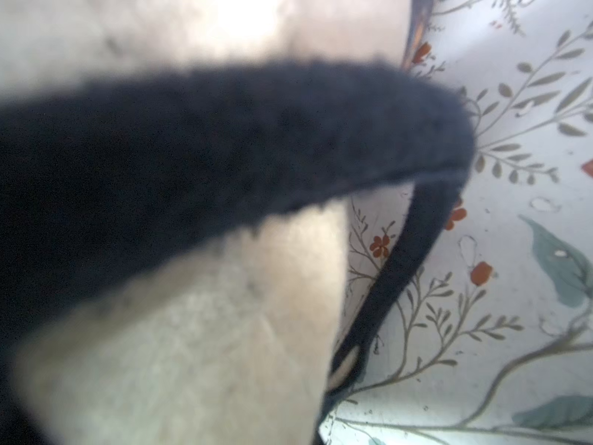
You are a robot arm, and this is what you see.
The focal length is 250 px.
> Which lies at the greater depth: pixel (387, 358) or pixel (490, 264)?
pixel (387, 358)
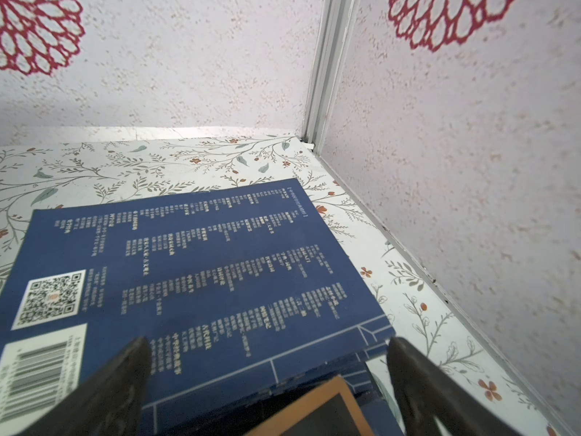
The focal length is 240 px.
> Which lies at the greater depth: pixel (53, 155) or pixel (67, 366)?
pixel (53, 155)
